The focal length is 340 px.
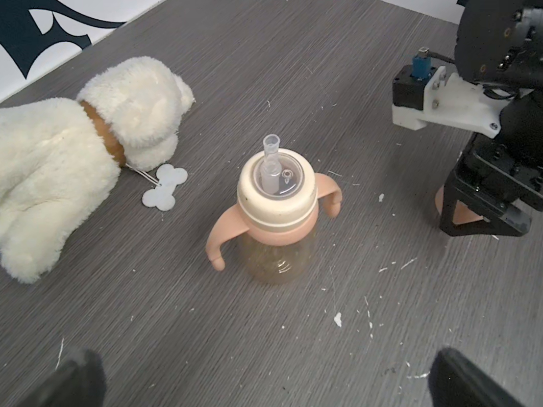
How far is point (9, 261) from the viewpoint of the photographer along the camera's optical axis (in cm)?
28.0

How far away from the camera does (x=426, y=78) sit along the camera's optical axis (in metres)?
0.289

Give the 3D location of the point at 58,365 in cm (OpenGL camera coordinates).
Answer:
(-17.7, -12.4, -28.7)

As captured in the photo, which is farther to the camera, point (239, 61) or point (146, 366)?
point (239, 61)

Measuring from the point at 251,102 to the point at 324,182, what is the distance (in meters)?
0.223

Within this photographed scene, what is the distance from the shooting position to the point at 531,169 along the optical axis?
263 millimetres

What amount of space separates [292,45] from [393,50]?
157mm

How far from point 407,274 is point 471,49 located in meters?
0.199

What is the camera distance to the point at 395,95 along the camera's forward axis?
12.04 inches

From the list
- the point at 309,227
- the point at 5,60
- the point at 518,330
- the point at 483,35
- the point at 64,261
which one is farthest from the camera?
the point at 5,60

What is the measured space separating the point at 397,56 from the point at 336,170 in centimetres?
24.0

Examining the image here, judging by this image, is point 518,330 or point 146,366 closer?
point 146,366

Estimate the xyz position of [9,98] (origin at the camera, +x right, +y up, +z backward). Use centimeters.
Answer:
(-36.4, 13.8, -45.3)

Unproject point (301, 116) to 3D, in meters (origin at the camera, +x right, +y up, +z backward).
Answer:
(0.040, 0.109, -0.445)

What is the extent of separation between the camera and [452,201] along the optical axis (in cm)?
30.3

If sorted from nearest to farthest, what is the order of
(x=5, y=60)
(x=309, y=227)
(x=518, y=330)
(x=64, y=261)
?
1. (x=309, y=227)
2. (x=518, y=330)
3. (x=64, y=261)
4. (x=5, y=60)

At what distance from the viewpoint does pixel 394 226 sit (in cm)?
36.2

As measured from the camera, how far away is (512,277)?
1.103 ft

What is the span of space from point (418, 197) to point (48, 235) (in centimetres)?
36.9

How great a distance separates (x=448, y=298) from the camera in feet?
1.063

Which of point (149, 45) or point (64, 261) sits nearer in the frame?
point (64, 261)

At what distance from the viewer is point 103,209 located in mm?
365

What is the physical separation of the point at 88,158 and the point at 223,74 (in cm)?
24.9
